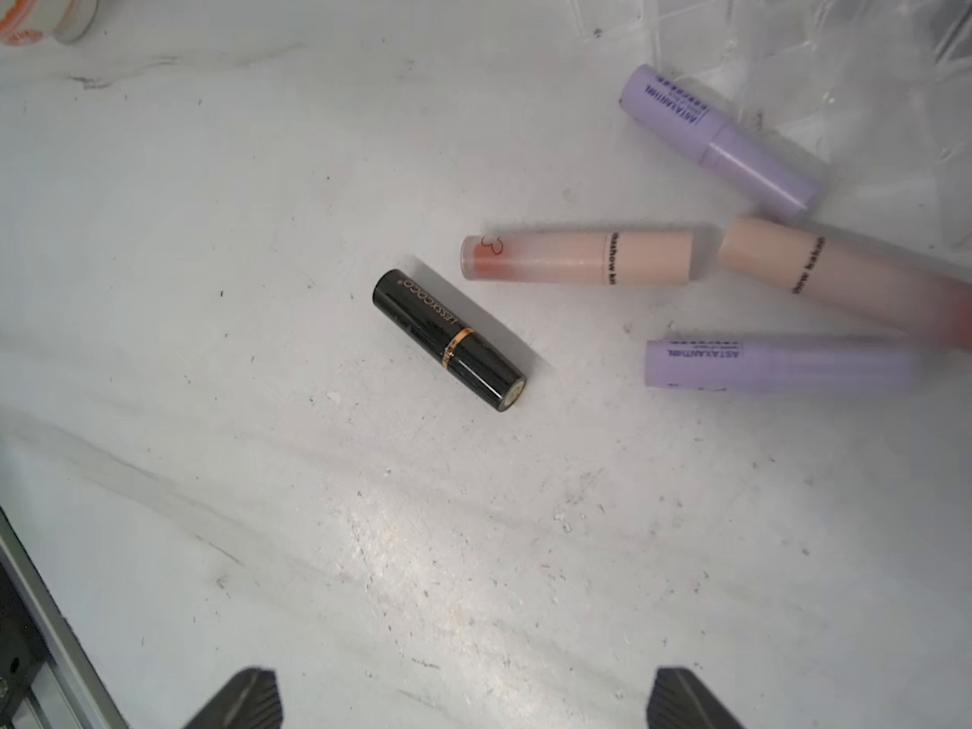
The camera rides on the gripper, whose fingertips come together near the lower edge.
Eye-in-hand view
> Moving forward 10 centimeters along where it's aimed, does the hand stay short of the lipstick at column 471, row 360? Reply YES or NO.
YES.
